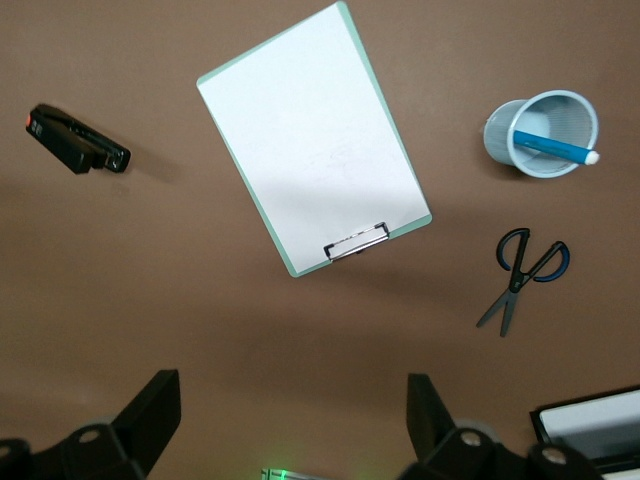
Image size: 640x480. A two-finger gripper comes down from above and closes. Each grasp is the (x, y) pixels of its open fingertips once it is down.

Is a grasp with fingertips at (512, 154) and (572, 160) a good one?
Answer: No

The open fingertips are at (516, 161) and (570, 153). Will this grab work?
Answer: No

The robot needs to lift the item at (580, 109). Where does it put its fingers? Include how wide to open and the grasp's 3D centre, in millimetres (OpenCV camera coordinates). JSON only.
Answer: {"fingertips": [[538, 186], [545, 127]], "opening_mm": 64, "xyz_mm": [242, -93, 422]}

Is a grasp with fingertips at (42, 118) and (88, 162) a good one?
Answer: No

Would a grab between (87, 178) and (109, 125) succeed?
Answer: No

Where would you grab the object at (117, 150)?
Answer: [[58, 167], [73, 111]]

